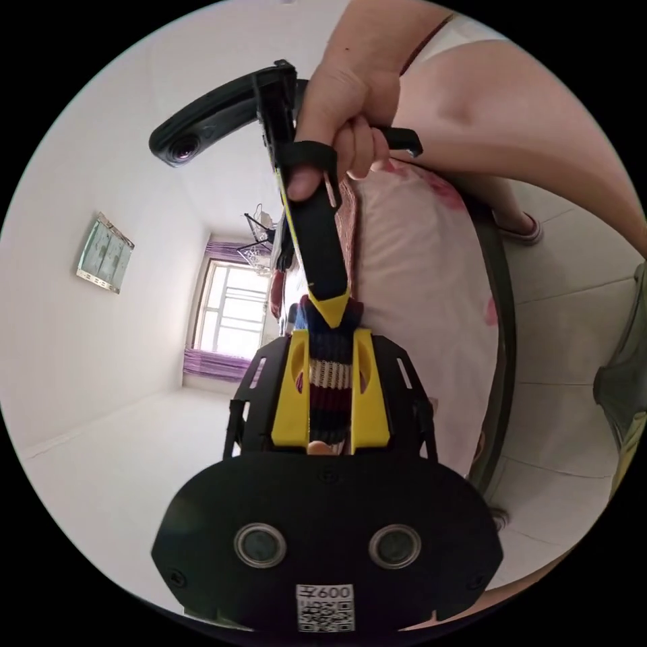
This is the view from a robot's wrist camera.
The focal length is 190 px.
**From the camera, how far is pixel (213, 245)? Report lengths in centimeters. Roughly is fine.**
Its depth is about 508 centimeters.

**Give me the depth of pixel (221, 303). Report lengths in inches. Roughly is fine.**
Maybe 212 inches.

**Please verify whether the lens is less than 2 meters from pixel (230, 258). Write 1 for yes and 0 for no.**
0

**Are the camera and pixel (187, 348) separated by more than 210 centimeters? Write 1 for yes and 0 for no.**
1

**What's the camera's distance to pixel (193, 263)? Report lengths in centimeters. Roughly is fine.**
It's roughly 448 centimeters from the lens.

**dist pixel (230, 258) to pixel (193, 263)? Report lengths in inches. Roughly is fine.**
approx 47 inches

